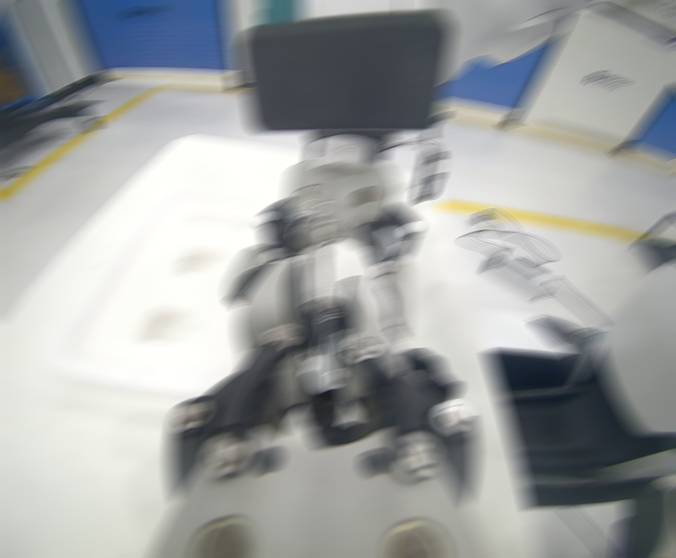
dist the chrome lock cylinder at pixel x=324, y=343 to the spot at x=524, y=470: 74.7 cm
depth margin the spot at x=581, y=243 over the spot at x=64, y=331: 124.0 cm
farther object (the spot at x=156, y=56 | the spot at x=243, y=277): the spot at x=156, y=56
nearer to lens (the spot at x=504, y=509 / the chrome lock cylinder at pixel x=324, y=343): the chrome lock cylinder at pixel x=324, y=343
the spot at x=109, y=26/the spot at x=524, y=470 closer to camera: the spot at x=524, y=470
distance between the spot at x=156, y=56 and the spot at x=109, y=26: 50.1 cm
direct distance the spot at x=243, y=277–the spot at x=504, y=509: 32.5 cm
